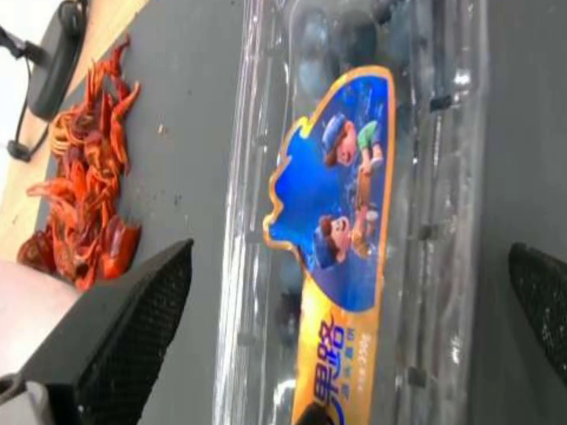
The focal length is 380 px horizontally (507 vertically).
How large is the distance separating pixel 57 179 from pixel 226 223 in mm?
285

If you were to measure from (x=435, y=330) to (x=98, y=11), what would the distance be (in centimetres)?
57.0

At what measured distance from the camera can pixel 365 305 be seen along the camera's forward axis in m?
0.126

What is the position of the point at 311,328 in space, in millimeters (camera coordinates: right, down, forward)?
(10, 32, 139)

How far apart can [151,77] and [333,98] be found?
0.272 metres

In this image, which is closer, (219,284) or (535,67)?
(535,67)

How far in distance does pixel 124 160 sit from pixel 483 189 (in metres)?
0.316

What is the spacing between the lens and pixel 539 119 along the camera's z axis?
12.8 centimetres

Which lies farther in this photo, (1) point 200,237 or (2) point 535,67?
(1) point 200,237

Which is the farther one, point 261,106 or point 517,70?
point 261,106

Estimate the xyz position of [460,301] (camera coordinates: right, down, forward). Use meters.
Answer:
(0.064, 0.024, 0.131)

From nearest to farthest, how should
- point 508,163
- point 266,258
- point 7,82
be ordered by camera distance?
point 508,163 → point 266,258 → point 7,82

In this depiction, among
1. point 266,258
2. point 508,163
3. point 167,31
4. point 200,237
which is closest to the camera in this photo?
point 508,163

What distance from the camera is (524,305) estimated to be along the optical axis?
10.5 cm

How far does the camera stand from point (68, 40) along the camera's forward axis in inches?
22.57

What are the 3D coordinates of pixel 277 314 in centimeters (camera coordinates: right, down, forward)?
(-0.3, 3.9, 19.1)

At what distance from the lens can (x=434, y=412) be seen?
127 mm

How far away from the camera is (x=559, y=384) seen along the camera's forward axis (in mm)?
107

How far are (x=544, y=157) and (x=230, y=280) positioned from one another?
0.163 m

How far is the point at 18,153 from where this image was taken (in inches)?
25.89

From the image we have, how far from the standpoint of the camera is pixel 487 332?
0.124 m

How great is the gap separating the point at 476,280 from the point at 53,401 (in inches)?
4.93

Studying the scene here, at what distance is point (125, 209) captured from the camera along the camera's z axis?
1.147 feet
